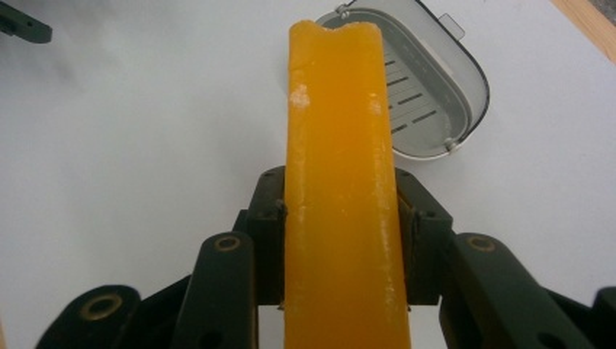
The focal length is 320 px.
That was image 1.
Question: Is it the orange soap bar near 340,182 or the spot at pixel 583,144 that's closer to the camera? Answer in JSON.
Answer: {"estimate": "orange soap bar near 340,182"}

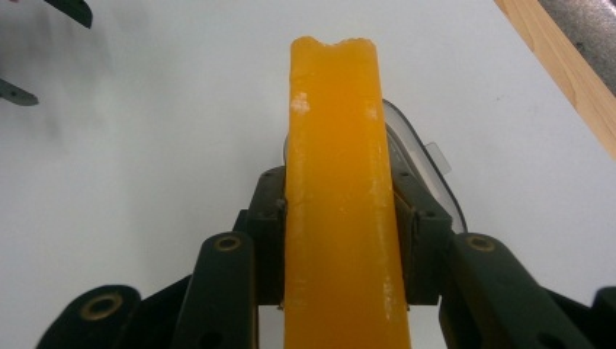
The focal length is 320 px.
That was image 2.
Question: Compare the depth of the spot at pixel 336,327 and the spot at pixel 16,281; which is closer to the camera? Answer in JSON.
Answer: {"estimate": "spot at pixel 336,327"}

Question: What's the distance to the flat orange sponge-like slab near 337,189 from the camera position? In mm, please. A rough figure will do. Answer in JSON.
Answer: {"estimate_mm": 84}

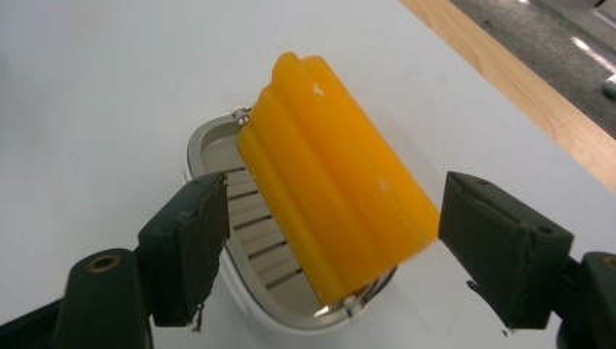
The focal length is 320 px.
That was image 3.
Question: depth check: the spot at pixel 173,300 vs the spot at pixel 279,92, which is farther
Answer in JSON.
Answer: {"estimate": "spot at pixel 279,92"}

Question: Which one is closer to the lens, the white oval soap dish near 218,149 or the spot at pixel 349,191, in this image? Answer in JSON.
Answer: {"estimate": "spot at pixel 349,191"}

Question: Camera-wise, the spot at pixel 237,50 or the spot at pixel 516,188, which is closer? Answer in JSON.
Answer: {"estimate": "spot at pixel 516,188"}

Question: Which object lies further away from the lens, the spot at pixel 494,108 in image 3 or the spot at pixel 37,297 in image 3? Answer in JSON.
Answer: {"estimate": "spot at pixel 494,108 in image 3"}

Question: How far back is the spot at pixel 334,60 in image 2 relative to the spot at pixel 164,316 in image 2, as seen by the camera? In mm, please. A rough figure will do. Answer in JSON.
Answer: {"estimate_mm": 35}

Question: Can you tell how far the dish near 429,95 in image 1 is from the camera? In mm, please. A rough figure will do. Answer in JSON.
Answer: {"estimate_mm": 222}

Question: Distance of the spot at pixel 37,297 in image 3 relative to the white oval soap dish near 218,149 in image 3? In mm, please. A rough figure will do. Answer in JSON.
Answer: {"estimate_mm": 144}

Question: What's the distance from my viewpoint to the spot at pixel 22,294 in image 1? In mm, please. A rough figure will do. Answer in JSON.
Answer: {"estimate_mm": 207}

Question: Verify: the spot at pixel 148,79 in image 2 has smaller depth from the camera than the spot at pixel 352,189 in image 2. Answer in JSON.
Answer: {"estimate": false}

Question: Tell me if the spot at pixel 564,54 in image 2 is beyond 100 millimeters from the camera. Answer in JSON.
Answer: {"estimate": true}

